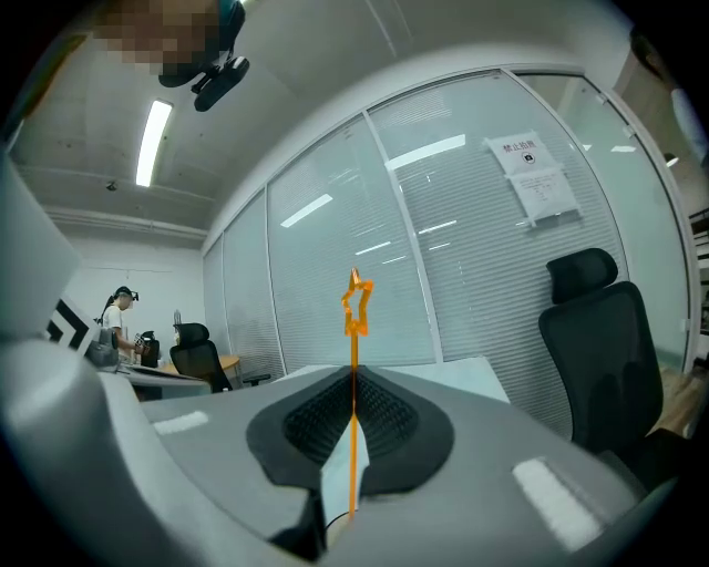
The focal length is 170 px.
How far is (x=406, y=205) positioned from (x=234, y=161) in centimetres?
303.4

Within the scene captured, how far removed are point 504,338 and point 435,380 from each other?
14.42 inches

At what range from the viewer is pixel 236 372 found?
177.1cm

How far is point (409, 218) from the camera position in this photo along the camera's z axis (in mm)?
777

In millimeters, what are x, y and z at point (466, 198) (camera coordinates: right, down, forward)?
(532, -400, 652)

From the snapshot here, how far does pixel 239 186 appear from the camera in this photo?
1814 millimetres

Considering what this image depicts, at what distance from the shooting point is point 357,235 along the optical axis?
0.924 meters

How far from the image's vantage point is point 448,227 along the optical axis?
0.697 meters

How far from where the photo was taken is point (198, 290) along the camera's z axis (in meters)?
2.419

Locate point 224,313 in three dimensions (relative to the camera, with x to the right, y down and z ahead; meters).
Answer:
(-1.728, 0.406, 1.887)

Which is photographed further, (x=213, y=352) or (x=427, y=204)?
(x=213, y=352)

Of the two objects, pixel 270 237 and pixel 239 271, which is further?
pixel 239 271

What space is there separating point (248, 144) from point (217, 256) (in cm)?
178.8

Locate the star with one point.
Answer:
(356, 301)

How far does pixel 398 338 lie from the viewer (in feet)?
2.591

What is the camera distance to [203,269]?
252.7 cm

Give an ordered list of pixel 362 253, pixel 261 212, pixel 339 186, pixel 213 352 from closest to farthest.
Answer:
pixel 362 253 < pixel 339 186 < pixel 213 352 < pixel 261 212

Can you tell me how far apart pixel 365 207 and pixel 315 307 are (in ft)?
2.254
